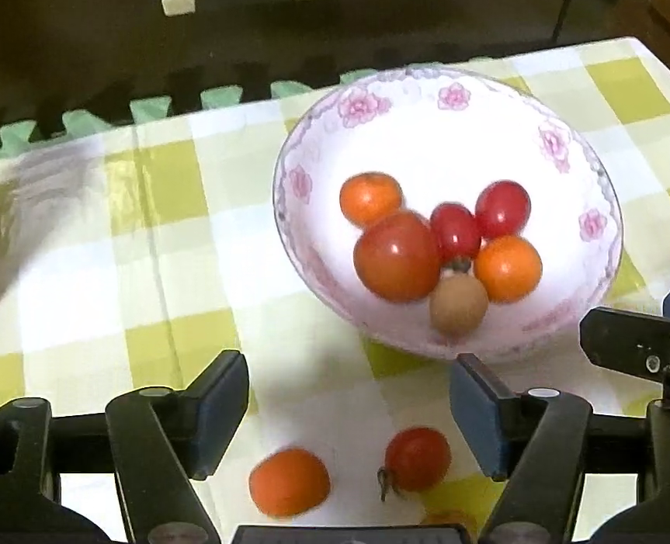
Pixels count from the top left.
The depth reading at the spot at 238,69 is 35 cm.
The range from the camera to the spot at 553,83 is 37 cm.
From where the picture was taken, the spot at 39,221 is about 30 cm away.
